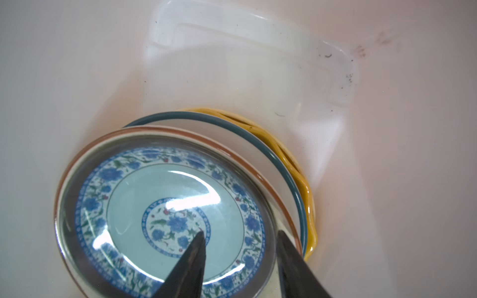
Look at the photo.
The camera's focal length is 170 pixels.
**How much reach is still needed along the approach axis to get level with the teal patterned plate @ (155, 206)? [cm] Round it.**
3

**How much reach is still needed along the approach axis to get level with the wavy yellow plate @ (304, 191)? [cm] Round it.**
4

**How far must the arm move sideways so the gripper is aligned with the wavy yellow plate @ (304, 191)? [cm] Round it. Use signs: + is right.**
+5

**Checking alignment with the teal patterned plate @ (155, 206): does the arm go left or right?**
left

